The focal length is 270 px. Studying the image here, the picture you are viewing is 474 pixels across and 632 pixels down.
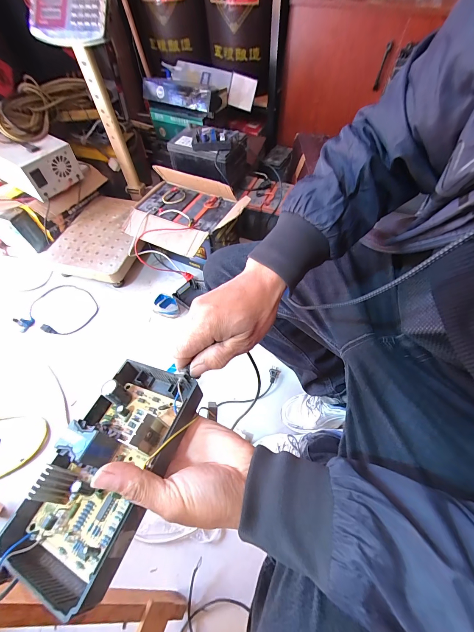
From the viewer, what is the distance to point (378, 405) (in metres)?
0.323

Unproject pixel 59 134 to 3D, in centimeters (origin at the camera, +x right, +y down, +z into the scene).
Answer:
(-66.9, -68.6, 100.6)

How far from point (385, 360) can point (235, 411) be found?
0.483 meters

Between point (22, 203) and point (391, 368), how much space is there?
123.2cm

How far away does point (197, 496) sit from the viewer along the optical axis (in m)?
0.207

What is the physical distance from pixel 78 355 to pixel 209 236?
57.1 cm

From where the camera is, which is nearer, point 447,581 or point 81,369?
point 447,581

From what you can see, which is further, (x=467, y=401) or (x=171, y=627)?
(x=171, y=627)

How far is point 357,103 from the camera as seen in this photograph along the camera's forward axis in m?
1.072

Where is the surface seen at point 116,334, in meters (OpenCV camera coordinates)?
(-0.411, 0.063, 0.907)

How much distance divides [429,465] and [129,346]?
0.841 metres

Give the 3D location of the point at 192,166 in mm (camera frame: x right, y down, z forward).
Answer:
(-155, -525, 933)

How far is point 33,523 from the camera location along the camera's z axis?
235 mm

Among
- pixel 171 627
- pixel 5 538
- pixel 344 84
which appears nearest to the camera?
pixel 5 538

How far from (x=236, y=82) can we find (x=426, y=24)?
25.15 inches

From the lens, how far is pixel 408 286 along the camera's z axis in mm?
353

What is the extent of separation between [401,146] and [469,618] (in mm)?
370

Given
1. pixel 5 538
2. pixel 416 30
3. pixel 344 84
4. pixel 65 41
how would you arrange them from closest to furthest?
pixel 5 538 → pixel 65 41 → pixel 416 30 → pixel 344 84

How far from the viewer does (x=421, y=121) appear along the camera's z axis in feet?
0.790

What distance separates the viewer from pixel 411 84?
0.244 m

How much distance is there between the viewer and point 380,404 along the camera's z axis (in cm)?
32.6

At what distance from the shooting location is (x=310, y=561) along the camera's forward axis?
0.204 metres

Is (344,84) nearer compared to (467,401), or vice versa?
(467,401)
